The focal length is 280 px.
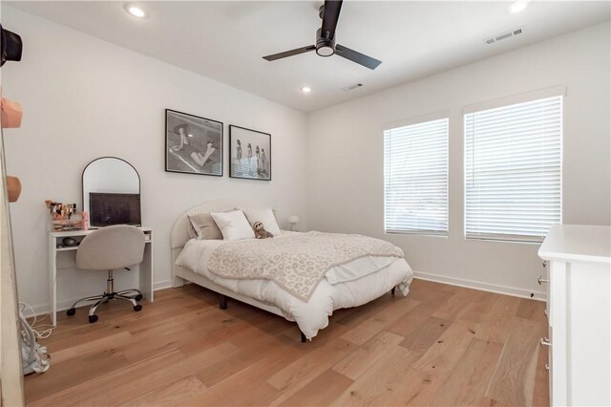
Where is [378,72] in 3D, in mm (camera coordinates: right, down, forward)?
(950, -1707, 3596)

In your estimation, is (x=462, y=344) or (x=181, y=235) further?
(x=181, y=235)

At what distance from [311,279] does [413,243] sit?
7.90 feet

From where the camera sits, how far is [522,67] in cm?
305

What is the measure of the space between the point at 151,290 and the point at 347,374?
7.37ft

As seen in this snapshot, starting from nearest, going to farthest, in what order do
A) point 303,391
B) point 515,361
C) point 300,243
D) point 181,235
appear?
point 303,391, point 515,361, point 300,243, point 181,235

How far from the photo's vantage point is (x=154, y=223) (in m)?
3.30

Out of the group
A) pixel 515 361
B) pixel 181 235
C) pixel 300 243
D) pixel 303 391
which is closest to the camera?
pixel 303 391

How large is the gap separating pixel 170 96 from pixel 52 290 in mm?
2398

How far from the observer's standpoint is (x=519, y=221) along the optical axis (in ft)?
10.1

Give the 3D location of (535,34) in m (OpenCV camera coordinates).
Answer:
(2.34, -1.72, 2.81)

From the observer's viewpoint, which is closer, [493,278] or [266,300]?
[266,300]

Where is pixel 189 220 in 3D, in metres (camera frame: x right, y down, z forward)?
(-1.45, 0.21, 3.46)

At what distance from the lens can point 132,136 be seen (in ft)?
10.3

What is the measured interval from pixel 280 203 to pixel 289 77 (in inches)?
78.9

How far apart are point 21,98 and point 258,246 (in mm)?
2487

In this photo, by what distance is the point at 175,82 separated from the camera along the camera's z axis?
3.48 m

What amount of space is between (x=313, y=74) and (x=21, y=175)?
3.24m

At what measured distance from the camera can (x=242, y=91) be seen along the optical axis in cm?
422

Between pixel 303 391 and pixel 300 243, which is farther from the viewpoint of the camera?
pixel 300 243

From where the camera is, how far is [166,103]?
341cm

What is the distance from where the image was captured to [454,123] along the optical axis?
11.6 ft

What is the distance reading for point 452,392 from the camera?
1506 millimetres
